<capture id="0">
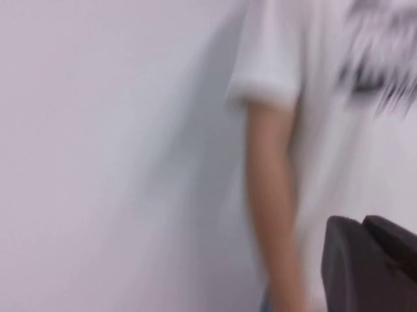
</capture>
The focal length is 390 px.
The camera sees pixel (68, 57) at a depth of 0.526 m.
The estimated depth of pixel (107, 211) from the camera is 0.567 m.
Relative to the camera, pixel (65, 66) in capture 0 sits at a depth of 0.527 m.
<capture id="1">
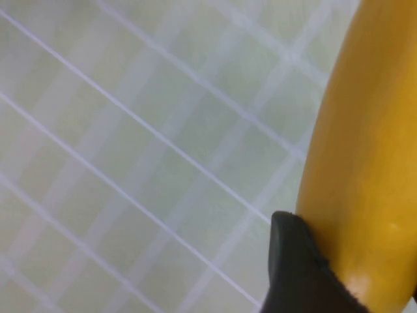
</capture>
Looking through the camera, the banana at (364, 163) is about 0.091 m away.
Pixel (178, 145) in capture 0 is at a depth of 0.573 m.
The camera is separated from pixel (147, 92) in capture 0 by 0.552 m.
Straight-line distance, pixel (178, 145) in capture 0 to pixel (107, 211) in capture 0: 0.141 m.
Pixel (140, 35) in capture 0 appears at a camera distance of 0.538 m.
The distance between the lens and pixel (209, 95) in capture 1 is 0.280 m.
